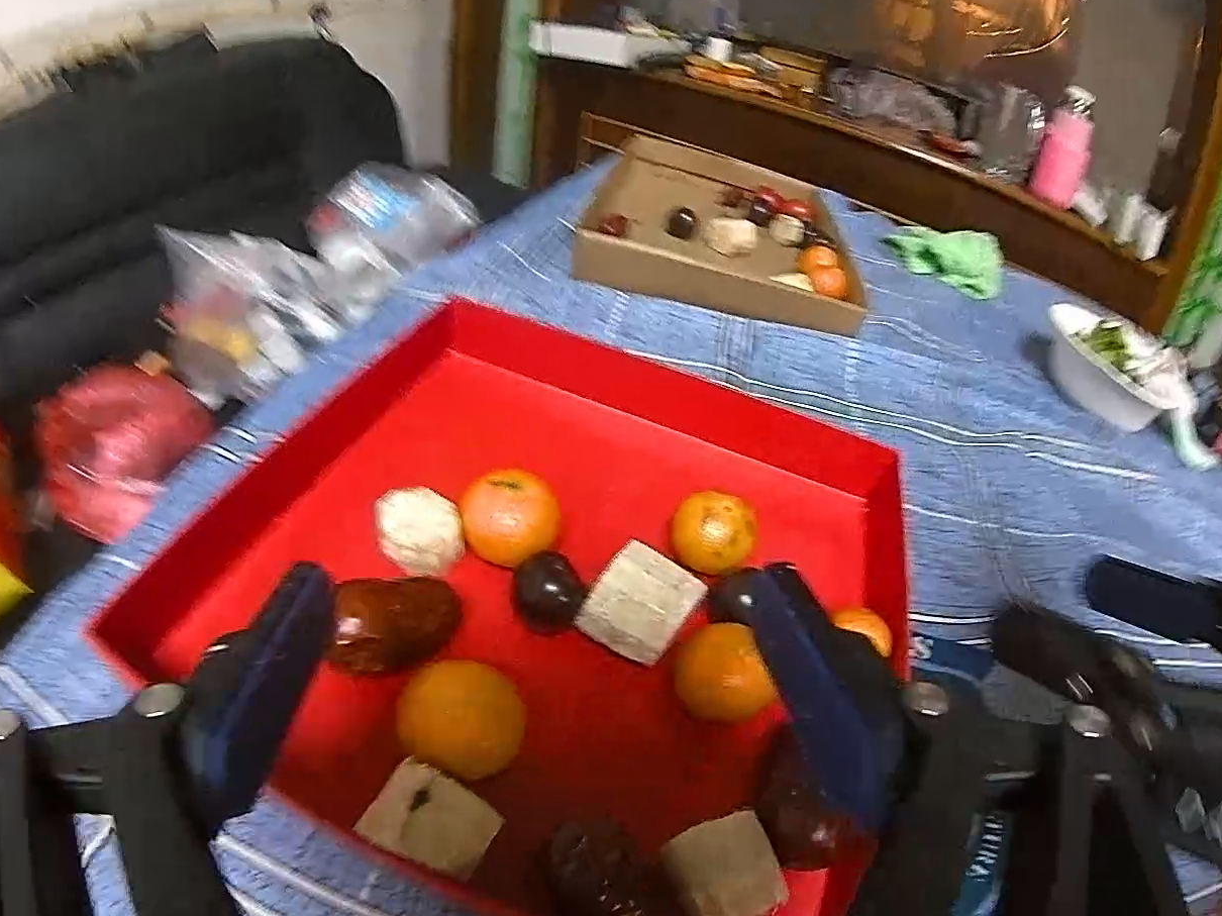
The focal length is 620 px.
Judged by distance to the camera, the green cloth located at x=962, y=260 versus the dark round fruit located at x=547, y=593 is farther.
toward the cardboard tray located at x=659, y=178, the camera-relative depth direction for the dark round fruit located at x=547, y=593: farther
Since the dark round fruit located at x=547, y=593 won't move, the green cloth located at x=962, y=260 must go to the left in the image to meet it.
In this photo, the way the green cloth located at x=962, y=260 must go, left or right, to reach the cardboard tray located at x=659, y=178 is left.
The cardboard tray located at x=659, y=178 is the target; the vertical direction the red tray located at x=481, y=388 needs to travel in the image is up.
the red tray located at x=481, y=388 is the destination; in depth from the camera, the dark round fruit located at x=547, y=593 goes farther
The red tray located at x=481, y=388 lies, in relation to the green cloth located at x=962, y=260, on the left side of it in the image.
